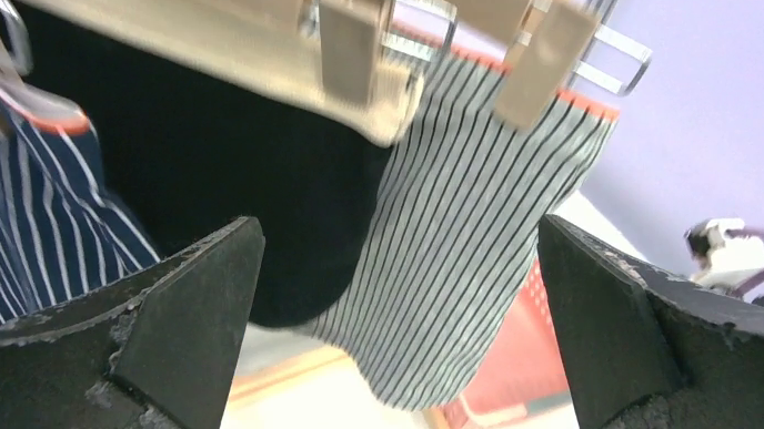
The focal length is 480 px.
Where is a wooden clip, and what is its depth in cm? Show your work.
Position in the image: (562, 36)
Opposite edges: (508, 124), (579, 9)
Apparent size = sqrt((579 - 508)^2 + (124 - 9)^2) = 135 px
Real size: about 5.5 cm
Depth = focal length * real size / apparent size = 480 * 5.5 / 135 = 19.6 cm
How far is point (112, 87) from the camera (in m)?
0.232
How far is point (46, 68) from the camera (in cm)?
23.3
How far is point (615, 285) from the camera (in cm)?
9.4
